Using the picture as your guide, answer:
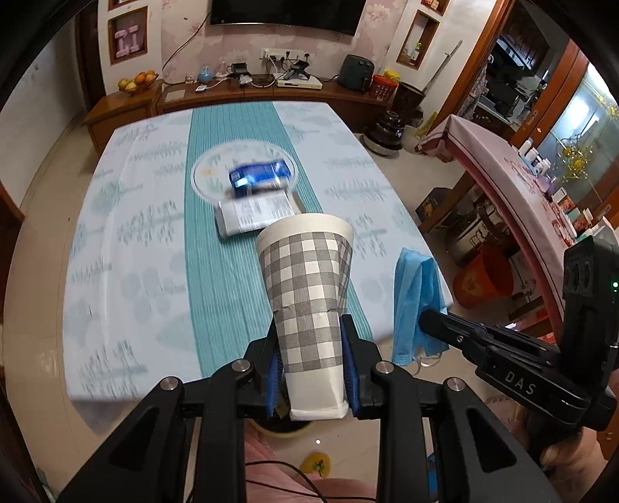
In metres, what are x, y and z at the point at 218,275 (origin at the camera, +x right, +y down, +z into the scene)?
(-0.123, 0.019, 0.310)

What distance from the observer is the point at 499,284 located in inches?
40.07

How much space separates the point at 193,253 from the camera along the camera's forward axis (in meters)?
0.318

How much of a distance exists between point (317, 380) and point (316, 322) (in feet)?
0.072

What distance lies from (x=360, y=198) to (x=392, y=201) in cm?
7.4

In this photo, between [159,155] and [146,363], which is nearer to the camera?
[146,363]

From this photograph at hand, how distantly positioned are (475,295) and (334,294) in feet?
4.318

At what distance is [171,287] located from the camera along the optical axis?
0.287 m

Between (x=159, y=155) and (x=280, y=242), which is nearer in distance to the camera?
(x=280, y=242)

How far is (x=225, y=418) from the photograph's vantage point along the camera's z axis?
0.173 ft

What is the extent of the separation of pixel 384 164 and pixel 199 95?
1.424m

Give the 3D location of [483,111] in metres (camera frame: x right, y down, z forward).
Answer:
(1.780, -1.536, 1.568)

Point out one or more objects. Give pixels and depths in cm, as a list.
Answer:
- wooden sideboard (248, 97): 122.2 cm
- blue wrapper (259, 175): 36.3 cm
- grey checked paper cup (307, 286): 9.3 cm
- orange bucket (484, 276): 96.9 cm
- grey-white packet (256, 214): 34.2 cm
- table (127, 217): 31.9 cm

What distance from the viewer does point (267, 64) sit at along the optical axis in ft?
4.260

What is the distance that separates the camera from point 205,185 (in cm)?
38.0

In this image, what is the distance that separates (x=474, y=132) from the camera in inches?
29.41

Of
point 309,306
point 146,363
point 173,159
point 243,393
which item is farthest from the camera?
point 173,159

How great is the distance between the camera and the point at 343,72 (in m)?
1.456
